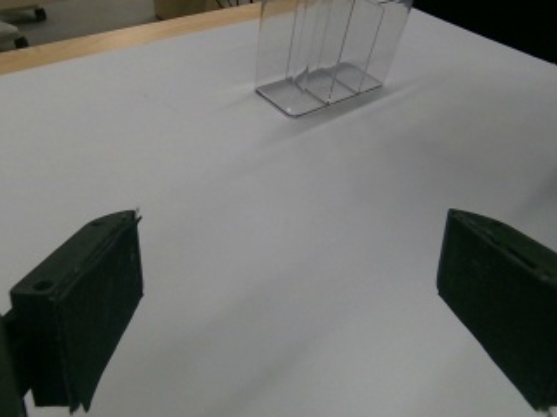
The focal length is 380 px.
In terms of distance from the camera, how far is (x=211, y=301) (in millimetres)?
200

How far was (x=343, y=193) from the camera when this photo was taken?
27.2 centimetres

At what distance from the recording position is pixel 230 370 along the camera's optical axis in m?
0.176

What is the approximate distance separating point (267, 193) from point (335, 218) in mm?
49

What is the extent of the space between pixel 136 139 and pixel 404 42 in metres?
0.361

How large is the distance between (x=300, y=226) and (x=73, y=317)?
7.40 inches

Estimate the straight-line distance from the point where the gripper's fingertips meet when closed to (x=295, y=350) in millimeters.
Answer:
97

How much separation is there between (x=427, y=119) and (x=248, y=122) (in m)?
0.167

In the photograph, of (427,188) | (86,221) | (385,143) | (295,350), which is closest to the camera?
(295,350)

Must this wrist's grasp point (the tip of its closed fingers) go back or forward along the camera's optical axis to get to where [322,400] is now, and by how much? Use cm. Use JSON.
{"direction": "forward", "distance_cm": 5.9}

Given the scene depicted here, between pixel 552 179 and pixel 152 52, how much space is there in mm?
384

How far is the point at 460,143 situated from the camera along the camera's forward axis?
0.334 meters

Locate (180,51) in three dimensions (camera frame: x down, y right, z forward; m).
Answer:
(-0.168, -0.105, 0.396)

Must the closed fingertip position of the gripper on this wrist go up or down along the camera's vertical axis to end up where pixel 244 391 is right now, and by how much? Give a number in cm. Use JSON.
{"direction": "down", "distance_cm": 7.6}

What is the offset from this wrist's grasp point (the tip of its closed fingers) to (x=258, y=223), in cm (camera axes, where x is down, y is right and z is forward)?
(0.2, -1.4, 12.8)

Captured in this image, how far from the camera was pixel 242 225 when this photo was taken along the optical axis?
0.786ft

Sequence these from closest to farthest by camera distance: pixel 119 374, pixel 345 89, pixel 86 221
1. pixel 119 374
2. pixel 86 221
3. pixel 345 89

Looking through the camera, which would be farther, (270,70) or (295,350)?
(270,70)

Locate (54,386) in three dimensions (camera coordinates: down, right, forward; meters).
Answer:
(0.031, -0.039, 0.063)

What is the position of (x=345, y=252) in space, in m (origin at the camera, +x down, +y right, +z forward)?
(0.027, 0.040, 0.235)

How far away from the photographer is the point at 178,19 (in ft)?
1.651

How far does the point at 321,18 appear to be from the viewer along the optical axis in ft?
0.898

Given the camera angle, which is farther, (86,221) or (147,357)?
(86,221)

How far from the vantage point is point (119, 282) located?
8.3 cm

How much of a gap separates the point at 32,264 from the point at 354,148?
9.47 inches

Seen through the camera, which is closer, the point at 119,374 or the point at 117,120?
the point at 119,374

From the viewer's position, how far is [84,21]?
1.765 meters
